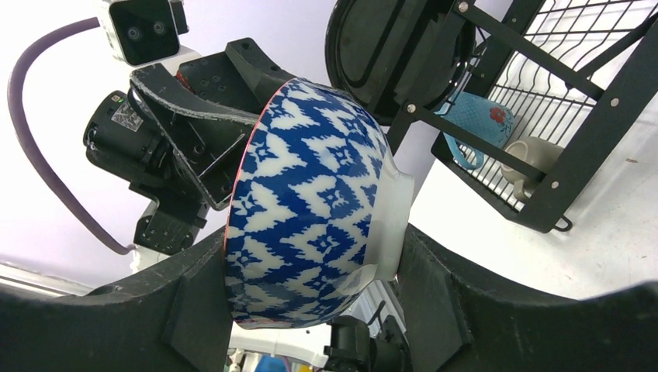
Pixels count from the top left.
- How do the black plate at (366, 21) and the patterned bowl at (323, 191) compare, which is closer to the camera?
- The patterned bowl.
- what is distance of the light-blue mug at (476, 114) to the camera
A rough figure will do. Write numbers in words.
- Nineteen inches.
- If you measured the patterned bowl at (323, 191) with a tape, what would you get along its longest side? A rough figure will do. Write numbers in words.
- Four inches.
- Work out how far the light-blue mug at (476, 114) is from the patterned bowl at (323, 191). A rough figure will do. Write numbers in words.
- Eighteen inches.
